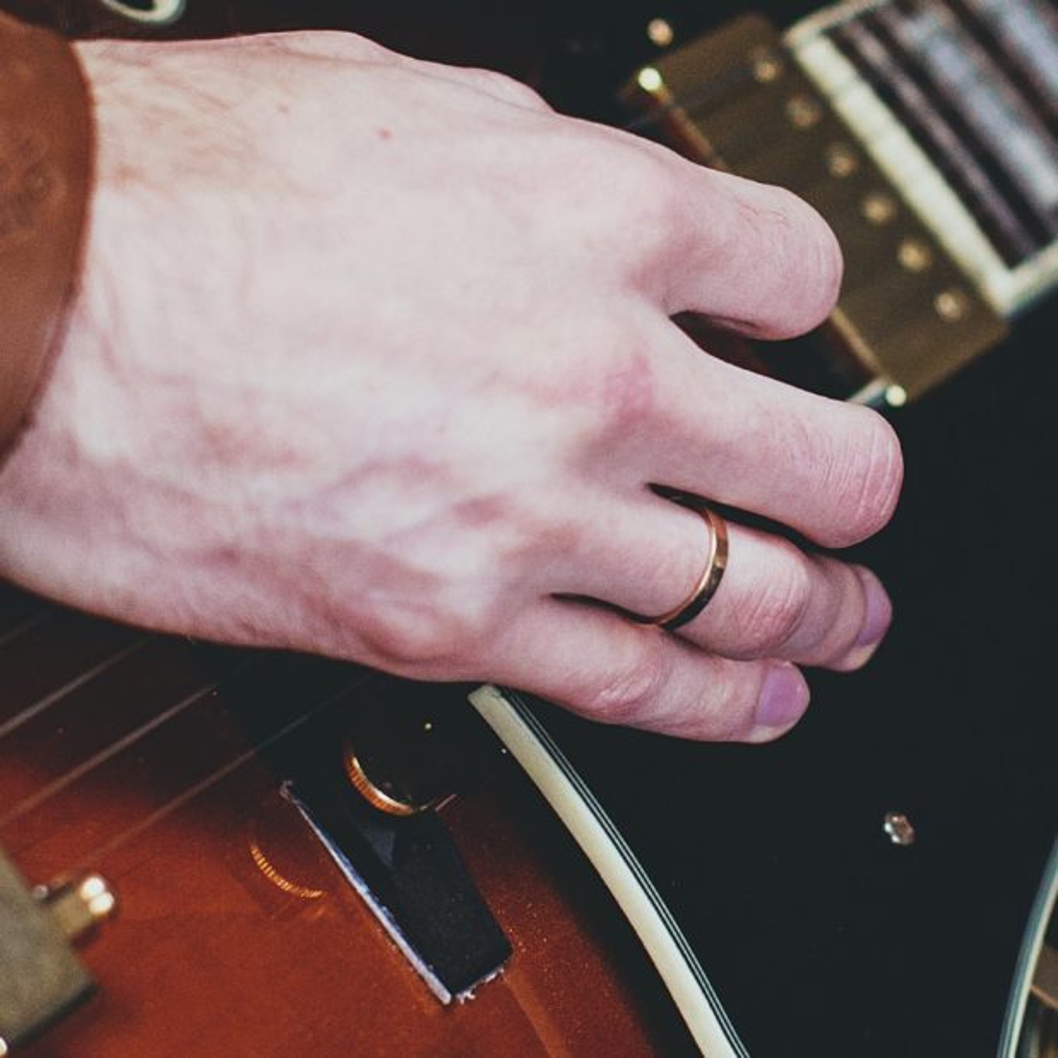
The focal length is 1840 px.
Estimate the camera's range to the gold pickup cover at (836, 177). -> approximately 32.6 centimeters
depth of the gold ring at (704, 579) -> approximately 25.8 centimeters
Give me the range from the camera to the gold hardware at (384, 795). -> approximately 27.7 centimeters
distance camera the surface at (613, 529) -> approximately 24.7 centimeters
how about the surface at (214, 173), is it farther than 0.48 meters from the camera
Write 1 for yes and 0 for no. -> 0
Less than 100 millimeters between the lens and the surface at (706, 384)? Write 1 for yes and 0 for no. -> 0
